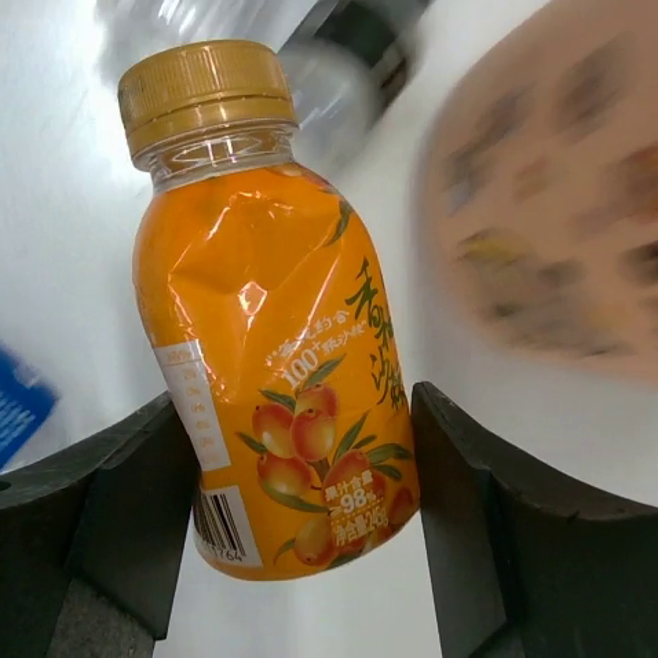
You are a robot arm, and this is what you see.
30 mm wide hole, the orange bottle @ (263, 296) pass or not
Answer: no
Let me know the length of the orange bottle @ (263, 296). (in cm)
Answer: Roughly 10.6 cm.
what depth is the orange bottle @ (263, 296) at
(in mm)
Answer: 103 mm.
